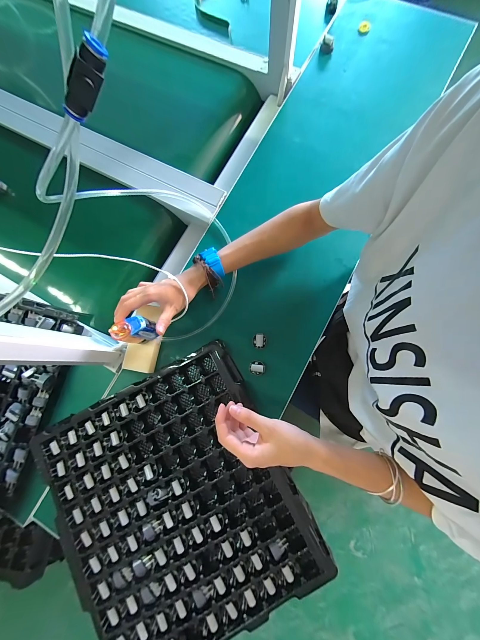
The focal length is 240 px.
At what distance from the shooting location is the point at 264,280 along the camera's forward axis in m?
0.456

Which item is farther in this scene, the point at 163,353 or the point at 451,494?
the point at 163,353

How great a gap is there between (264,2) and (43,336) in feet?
2.892

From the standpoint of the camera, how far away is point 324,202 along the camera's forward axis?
350 mm

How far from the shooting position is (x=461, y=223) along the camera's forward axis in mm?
190

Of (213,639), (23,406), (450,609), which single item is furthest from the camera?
(450,609)

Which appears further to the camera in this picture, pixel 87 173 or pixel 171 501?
pixel 87 173

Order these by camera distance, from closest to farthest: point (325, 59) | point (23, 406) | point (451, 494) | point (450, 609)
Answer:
point (451, 494) → point (23, 406) → point (325, 59) → point (450, 609)

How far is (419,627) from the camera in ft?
3.128

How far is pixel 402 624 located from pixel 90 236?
178.8cm

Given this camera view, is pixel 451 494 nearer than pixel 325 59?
Yes

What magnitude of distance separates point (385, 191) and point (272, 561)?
531 millimetres

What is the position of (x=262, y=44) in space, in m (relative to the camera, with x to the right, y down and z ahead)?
(0.052, -0.642, 0.553)

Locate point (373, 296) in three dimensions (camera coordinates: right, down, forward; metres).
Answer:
(0.182, -0.032, 0.324)

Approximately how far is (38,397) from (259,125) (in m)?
0.733

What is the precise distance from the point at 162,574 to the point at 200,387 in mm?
273

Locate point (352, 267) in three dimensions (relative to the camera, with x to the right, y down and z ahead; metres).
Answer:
(0.214, -0.100, 0.449)

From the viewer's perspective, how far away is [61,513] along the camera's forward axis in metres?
0.380

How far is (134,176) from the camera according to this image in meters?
0.523

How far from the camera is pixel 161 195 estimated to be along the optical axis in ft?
1.588

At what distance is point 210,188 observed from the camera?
0.499m

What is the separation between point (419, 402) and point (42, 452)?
0.545 meters

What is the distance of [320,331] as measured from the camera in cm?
45.2
